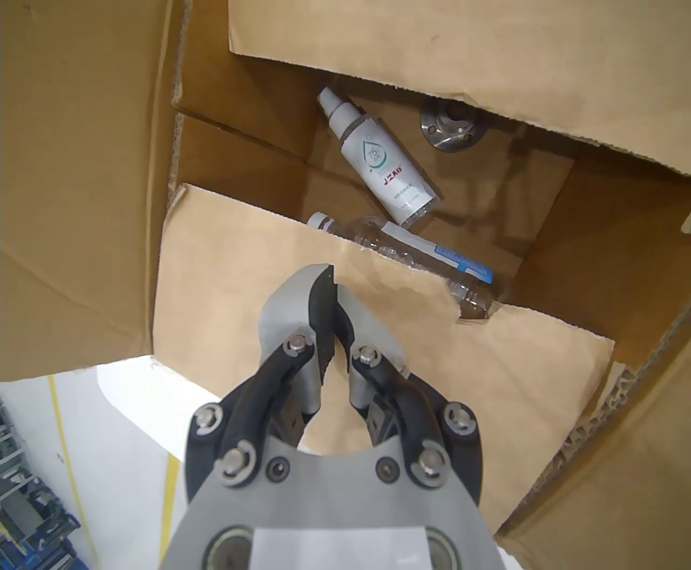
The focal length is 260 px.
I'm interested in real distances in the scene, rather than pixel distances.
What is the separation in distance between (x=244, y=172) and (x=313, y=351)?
0.15 metres

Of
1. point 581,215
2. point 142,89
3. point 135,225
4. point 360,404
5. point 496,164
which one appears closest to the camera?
point 360,404

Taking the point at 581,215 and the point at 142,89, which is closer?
the point at 142,89

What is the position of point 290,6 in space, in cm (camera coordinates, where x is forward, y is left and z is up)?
(11.1, 2.1, 13.2)

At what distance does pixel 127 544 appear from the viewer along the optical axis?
2367mm

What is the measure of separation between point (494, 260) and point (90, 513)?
14.774 ft

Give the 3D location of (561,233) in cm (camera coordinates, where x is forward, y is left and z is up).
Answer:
(17.4, -15.9, 3.8)

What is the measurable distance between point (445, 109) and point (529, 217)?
114mm

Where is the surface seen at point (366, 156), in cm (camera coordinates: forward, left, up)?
(20.6, -2.5, 10.6)

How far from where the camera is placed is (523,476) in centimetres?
10.8

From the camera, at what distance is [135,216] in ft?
0.44

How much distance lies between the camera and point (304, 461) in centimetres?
5.9

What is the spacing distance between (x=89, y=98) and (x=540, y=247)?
11.48 inches

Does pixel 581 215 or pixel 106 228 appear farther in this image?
pixel 581 215

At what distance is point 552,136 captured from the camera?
190 mm

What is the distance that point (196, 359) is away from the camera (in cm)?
15.8

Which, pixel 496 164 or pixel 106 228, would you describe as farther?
pixel 496 164

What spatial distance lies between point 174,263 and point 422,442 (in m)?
0.16

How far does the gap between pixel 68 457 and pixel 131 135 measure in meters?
3.81

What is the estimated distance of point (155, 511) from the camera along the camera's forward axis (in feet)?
6.21

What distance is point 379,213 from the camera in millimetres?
251

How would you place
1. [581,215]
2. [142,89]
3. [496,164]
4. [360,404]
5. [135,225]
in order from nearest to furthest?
1. [360,404]
2. [142,89]
3. [135,225]
4. [581,215]
5. [496,164]

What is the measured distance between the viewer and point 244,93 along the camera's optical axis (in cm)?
15.6
